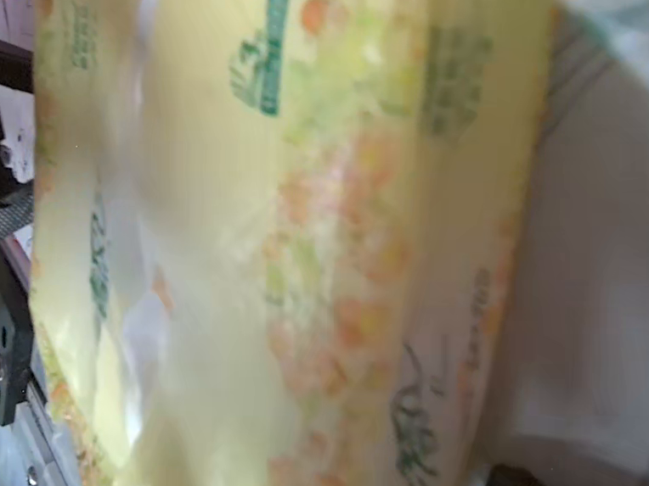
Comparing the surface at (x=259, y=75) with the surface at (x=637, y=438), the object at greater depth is the surface at (x=637, y=438).
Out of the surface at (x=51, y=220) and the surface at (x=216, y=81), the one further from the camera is the surface at (x=51, y=220).
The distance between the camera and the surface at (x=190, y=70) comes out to 0.08 m.
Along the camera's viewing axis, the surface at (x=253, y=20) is 0.07 m out.
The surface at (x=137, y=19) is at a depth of 0.09 m.
